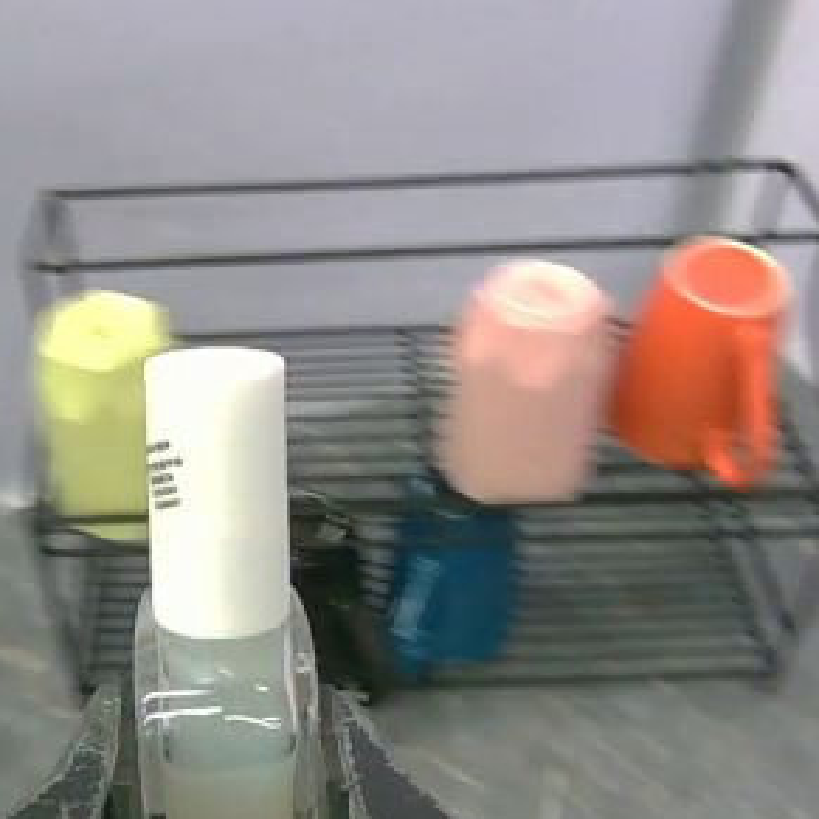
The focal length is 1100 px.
Operator: Taking image rows numbered from the top, is the row of the orange mug at pixel [693, 406] minus the row of the bottle at pixel [223, 657] negative or positive?
Robot: negative
Operator: In this photo, which way should my eyes move to go from the bottle at pixel [223, 657] to the pale pink cup at pixel [530, 341], right or left?
Robot: right
Operator: To move the view from the white cap at pixel [218, 460] over to the orange mug at pixel [693, 406], should the frame pan right or left?
Robot: right
Operator: To narrow the gap between the white cap at pixel [218, 460] and the orange mug at pixel [693, 406] by nudging only the orange mug at pixel [693, 406], which side of the orange mug at pixel [693, 406] do you touch, right or left, in the camera's view?
Robot: right
Operator: Viewed in portrait after a clockwise quarter-turn, does the bottle at pixel [223, 657] lie toward the top or bottom?
Robot: top
Operator: If a claw at its widest opening fit the bottle at pixel [223, 657] with no room to spare, could it pick up the pale pink cup at pixel [530, 341]?
Robot: no
